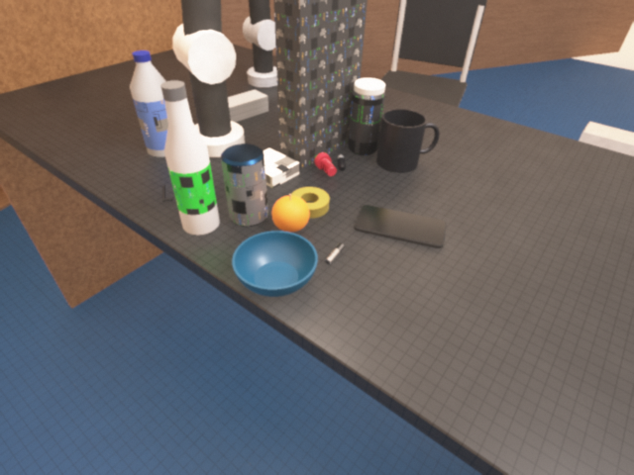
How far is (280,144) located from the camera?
0.819m

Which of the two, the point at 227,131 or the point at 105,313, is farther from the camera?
the point at 105,313

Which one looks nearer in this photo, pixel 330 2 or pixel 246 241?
pixel 246 241

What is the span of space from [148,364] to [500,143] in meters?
1.249

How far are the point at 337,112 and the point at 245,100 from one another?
0.278m

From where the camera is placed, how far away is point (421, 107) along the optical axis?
1.073 meters

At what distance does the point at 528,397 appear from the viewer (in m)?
0.455

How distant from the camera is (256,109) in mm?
1002

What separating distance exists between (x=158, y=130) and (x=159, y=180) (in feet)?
0.363

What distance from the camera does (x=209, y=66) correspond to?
0.735 meters

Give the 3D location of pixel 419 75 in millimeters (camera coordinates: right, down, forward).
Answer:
(565, -893, 2234)

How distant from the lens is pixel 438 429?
1.402 ft

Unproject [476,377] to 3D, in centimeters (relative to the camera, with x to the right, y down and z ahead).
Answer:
(18.6, 16.3, 47.2)

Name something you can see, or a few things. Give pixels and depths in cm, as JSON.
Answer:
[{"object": "bottle", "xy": [188, 164], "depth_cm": 57.3}, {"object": "mug", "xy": [403, 140], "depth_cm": 76.9}]

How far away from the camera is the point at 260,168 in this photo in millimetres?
615

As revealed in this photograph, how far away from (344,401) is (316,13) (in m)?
1.076

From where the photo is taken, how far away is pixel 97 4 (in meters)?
1.171

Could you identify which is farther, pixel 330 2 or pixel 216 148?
pixel 216 148
